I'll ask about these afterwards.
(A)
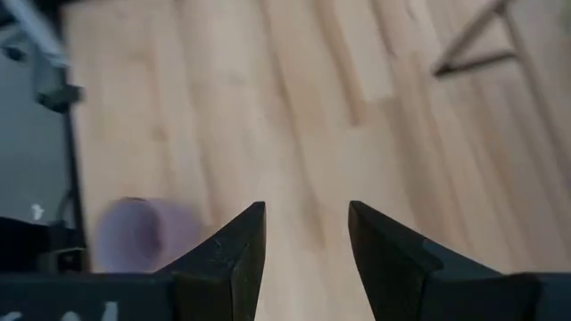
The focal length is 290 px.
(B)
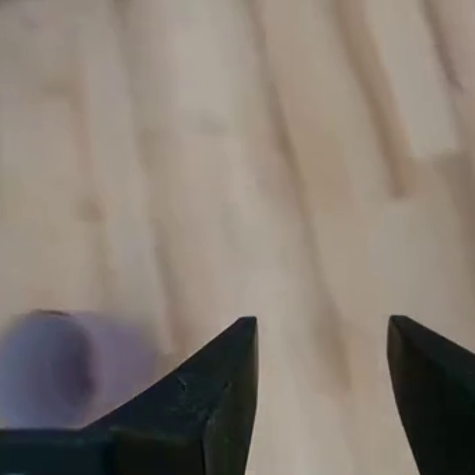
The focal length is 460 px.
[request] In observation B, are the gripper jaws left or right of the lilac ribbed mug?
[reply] Right.
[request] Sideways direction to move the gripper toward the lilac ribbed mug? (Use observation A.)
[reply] Left.
